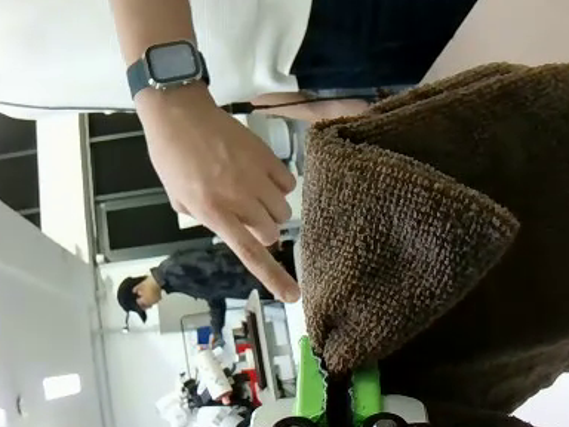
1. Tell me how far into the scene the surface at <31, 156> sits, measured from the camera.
around 502.2 cm
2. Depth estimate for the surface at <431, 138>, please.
around 12.2 cm
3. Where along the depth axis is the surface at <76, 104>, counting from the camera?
around 65.3 cm
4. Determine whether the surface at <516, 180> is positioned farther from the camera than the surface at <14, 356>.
no
